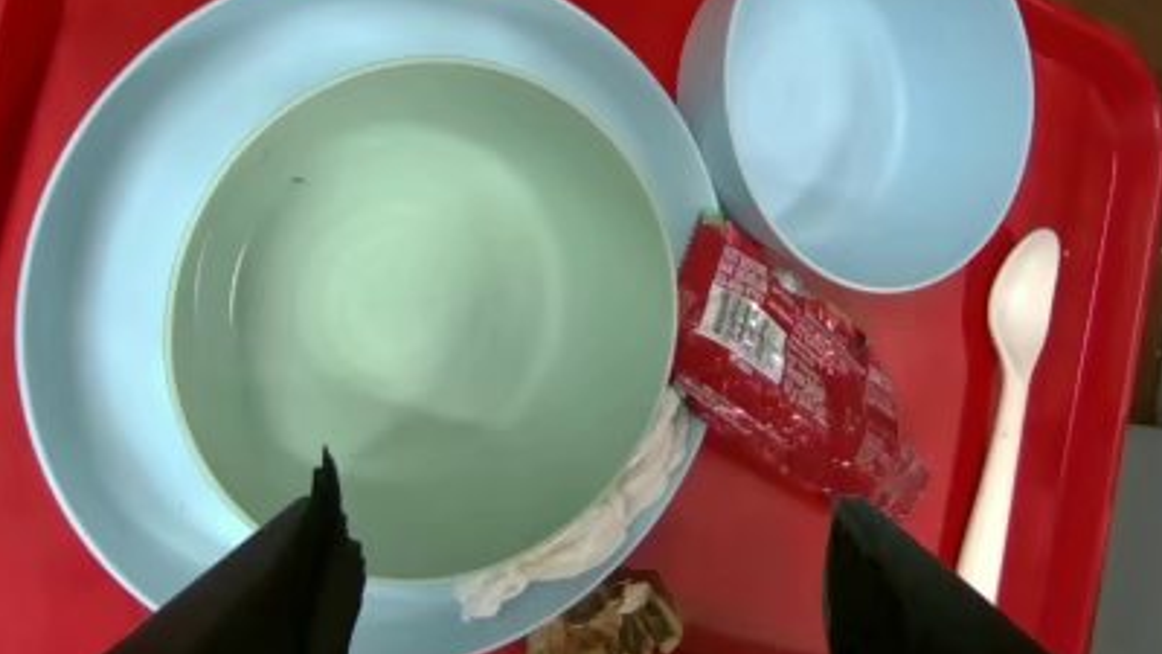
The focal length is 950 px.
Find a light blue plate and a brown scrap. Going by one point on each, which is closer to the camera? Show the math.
Light blue plate: pixel (100, 417), depth ≈ 22.5 cm
Brown scrap: pixel (605, 623), depth ≈ 27.0 cm
Depths: 22.5 < 27.0
Answer: light blue plate
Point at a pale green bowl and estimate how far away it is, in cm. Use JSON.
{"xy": [431, 309], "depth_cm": 26.3}
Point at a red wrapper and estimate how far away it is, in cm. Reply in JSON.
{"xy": [794, 385], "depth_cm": 28.2}
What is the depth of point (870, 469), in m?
0.30
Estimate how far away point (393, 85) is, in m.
0.23
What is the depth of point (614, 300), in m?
0.26
